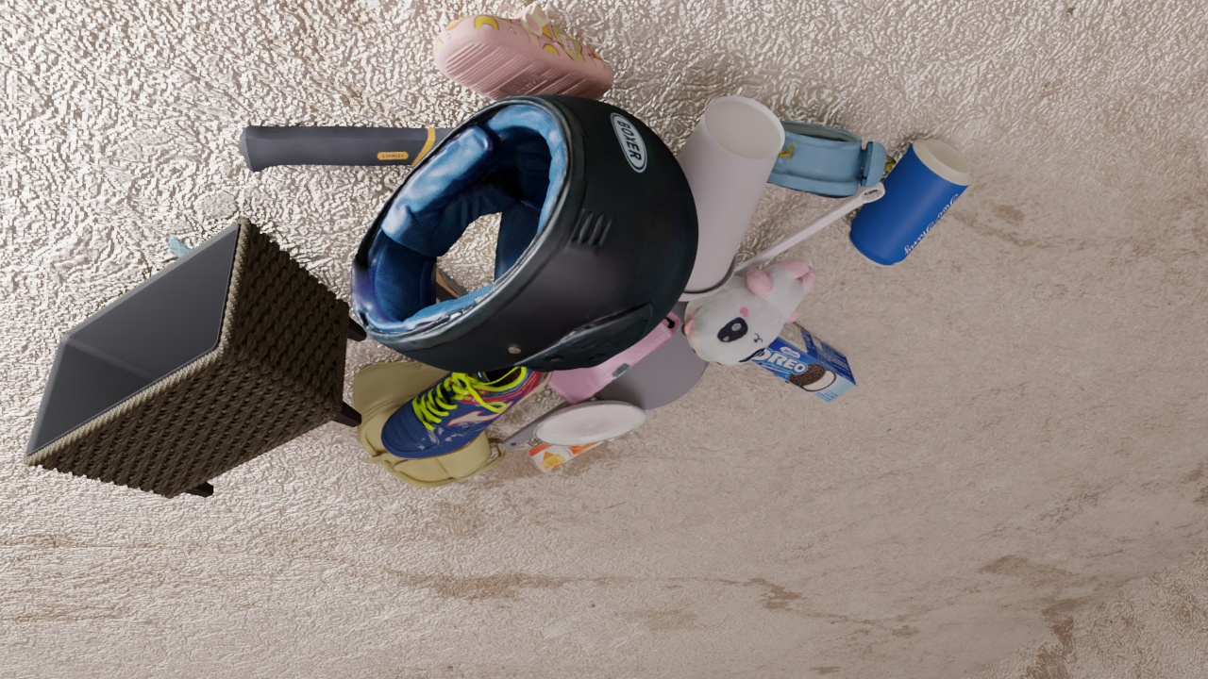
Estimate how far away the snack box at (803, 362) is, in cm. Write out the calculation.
Edges: (773, 341), (854, 386)
True span across the view ≈ 13.3 cm
Apparent span = √((854 − 773)² + (386 − 341)²) = 93 px
Focal length ≈ 870 px
Distance = focal length × true span / apparent span = 870 × 13.3 / 93 = 124.4 cm
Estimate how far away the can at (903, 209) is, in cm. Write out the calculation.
Edges: (953, 148), (865, 256)
True span across the view ≈ 16.7 cm
Apparent span = √((953 − 865)² + (256 − 148)²) = 139 px
Distance = focal length × true span / apparent span = 870 × 16.7 / 139 = 104.5 cm
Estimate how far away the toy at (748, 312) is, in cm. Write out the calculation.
Edges: (691, 347), (815, 273)
True span across the view ≈ 18.1 cm
Apparent span = √((815 − 691)² + (347 − 273)²) = 144 px
Distance = focal length × true span / apparent span = 870 × 18.1 / 144 = 109.4 cm
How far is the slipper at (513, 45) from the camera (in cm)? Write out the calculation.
Edges: (436, 67), (610, 67)
True span across the view ≈ 16.0 cm
Apparent span = 610 − 436 = 174 px
Distance = focal length × true span / apparent span = 870 × 16.0 / 174 = 80.0 cm
